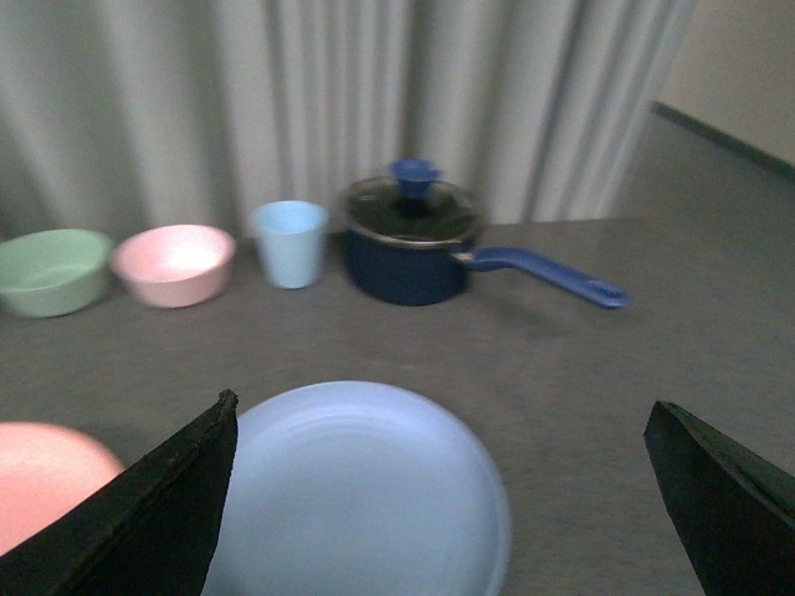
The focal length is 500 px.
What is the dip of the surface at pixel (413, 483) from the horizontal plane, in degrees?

5

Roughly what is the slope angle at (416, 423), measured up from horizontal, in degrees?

36

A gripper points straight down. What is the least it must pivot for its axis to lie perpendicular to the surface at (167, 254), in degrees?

51

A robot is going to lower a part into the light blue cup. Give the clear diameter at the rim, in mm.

74

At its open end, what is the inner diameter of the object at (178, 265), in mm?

111

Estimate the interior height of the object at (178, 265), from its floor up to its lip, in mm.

38

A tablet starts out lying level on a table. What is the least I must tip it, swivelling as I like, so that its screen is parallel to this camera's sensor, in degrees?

53

